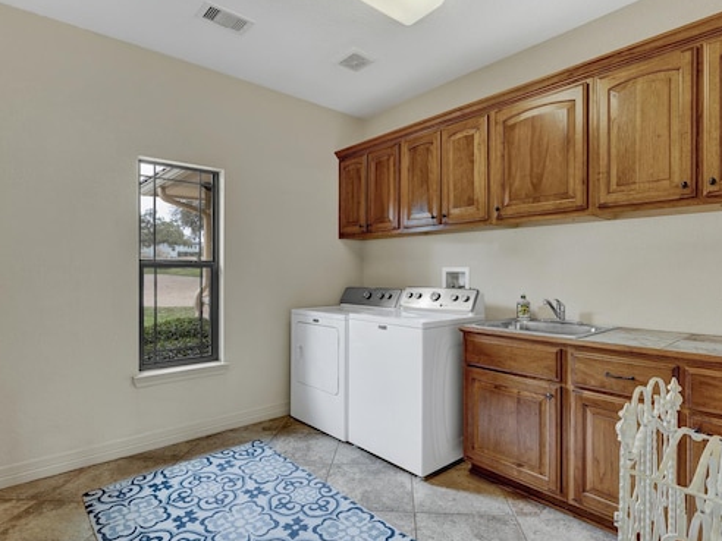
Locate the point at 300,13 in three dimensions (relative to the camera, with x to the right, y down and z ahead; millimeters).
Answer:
(-351, -1490, 2502)

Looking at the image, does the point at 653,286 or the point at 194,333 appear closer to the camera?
the point at 653,286

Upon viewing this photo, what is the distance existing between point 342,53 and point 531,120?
136 cm

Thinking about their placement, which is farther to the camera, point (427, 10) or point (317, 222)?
point (317, 222)

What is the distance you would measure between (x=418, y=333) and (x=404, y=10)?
183 centimetres

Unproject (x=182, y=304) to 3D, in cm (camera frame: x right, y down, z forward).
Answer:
(-131, 25, 322)

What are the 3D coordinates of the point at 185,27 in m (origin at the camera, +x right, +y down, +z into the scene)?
(-1.08, -1.50, 2.68)

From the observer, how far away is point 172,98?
3.07m

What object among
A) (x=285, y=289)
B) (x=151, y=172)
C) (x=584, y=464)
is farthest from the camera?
(x=285, y=289)

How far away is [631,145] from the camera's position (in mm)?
2100

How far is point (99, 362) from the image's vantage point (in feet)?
9.16

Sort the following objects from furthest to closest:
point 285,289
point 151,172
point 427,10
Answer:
point 285,289
point 151,172
point 427,10

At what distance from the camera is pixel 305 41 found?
280cm

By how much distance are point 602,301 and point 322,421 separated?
212cm

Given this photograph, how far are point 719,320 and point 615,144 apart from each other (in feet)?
3.35

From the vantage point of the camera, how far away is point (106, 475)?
2.63 m

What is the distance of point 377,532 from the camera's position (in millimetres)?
2020

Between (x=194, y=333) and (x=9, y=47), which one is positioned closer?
(x=9, y=47)

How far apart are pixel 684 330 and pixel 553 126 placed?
4.25 ft

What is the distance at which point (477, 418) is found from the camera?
2.52 metres

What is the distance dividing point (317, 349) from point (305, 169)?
5.13ft

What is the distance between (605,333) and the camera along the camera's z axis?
2.22 metres

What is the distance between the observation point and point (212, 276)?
3317 mm
